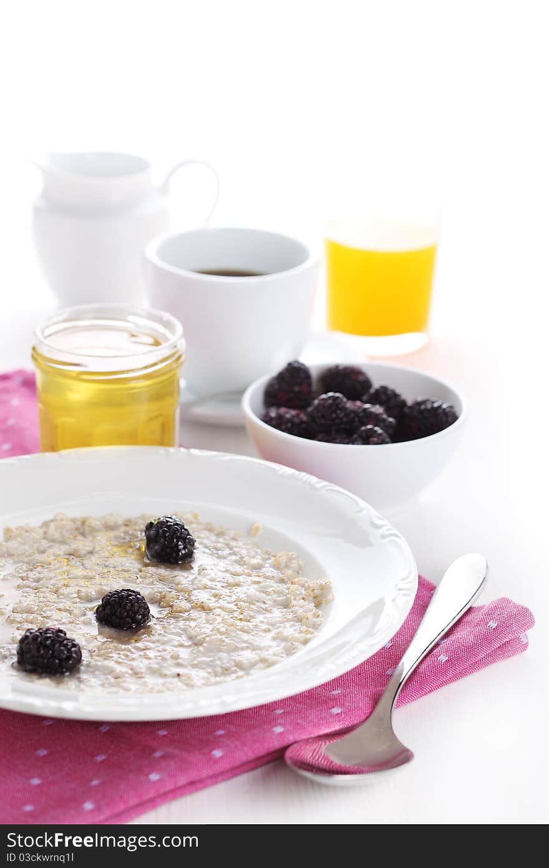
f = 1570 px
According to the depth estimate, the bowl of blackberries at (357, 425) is 81.0 cm from the camera.
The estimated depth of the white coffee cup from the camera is 87.8 cm.
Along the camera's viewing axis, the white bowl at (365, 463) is 79.4 cm out.
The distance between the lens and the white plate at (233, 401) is 91.5 cm.
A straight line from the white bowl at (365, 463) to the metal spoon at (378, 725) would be 16.9 cm long.
